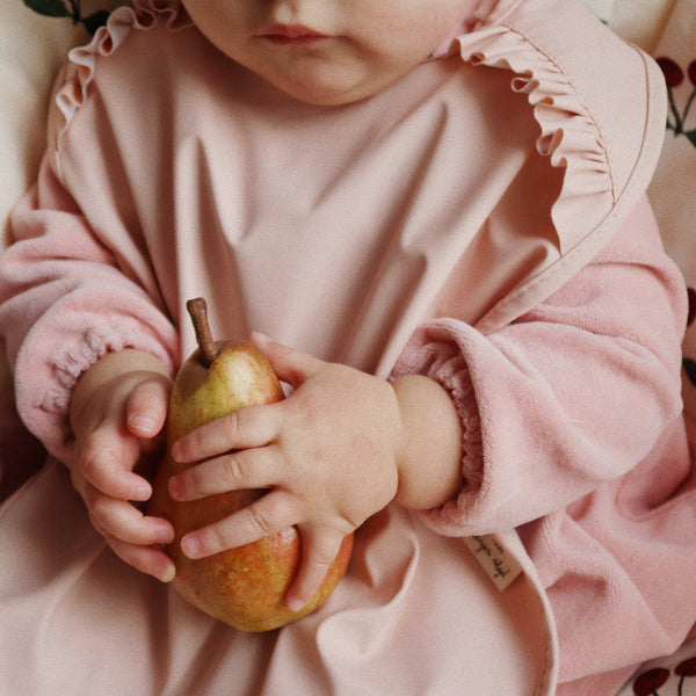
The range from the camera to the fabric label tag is 50.3 centimetres.
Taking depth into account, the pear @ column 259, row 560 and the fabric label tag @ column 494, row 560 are 10.4 centimetres apart.
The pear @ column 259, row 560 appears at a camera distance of 44.6 centimetres.
